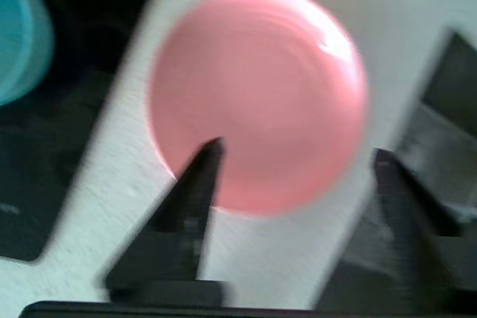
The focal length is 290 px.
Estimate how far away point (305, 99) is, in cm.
28.4
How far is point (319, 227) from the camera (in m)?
0.325
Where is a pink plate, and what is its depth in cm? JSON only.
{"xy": [259, 85], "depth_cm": 26.7}
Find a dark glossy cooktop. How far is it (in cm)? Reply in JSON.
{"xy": [39, 127], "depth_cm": 21.8}
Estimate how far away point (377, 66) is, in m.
0.319
